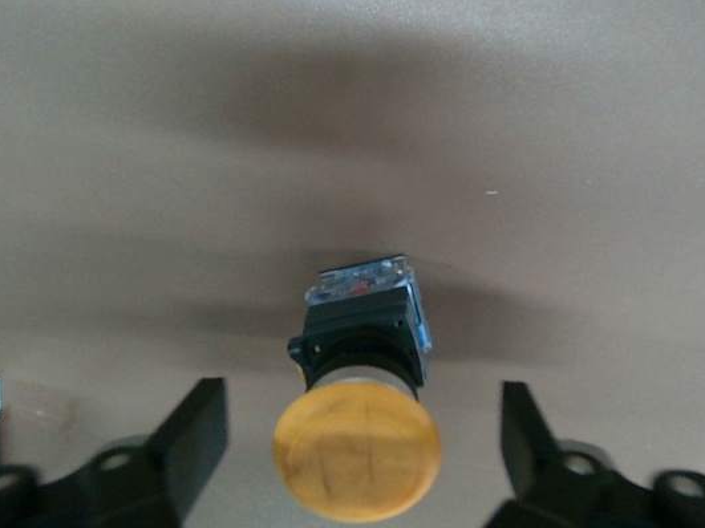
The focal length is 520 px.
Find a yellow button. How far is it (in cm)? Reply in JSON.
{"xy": [359, 454], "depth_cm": 11.4}
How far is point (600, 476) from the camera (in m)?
0.103
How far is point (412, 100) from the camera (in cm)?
16.6
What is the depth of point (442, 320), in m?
0.191
